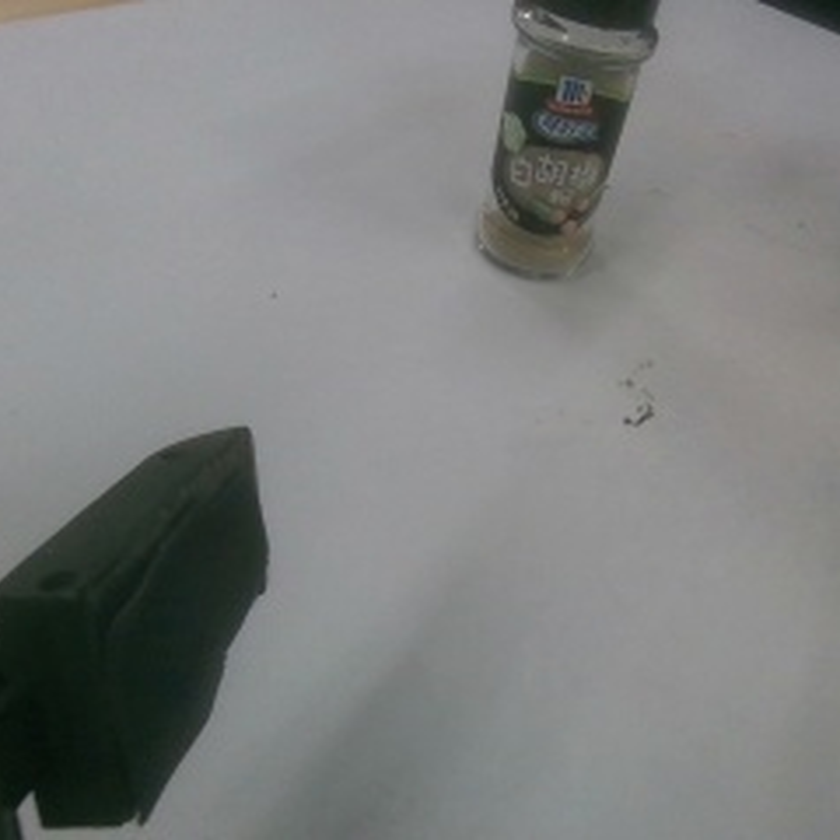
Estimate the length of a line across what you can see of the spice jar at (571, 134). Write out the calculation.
Real span ≈ 3.6 cm
Opposite edges: (501, 123), (619, 142)
Apparent span = √((619 − 501)² + (142 − 123)²) = 120 px
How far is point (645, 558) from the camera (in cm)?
19.0
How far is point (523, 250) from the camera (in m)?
0.25
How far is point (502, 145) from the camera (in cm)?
23.3
